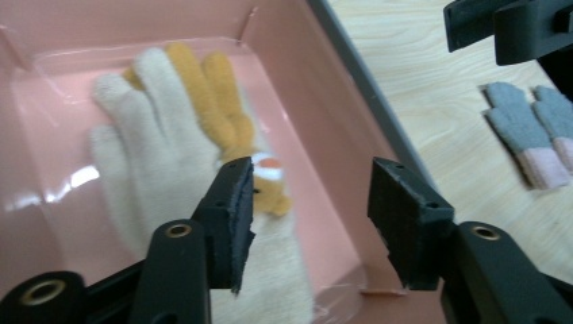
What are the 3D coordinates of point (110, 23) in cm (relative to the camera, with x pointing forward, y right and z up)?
(19.8, -12.0, 9.5)

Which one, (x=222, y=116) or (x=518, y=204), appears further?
(x=518, y=204)

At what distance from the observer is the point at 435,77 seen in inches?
14.71

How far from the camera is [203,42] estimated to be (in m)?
0.245

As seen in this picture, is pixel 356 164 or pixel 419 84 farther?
pixel 419 84

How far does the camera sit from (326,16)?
192 mm

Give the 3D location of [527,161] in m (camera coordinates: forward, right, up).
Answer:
(0.357, 0.296, 0.001)

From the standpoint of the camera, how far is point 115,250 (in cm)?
17.1

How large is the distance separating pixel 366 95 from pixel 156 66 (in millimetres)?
137

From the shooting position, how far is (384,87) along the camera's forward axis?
0.327 meters

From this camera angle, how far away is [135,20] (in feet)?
0.676

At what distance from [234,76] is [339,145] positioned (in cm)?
9.6

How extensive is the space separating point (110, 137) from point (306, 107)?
0.137m

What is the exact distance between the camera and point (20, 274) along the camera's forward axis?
5.58 inches

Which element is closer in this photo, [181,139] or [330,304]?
[181,139]

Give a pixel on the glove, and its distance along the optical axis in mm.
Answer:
[160,155], 158 mm

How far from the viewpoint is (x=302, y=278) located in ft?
0.546

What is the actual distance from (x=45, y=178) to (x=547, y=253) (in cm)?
47.5
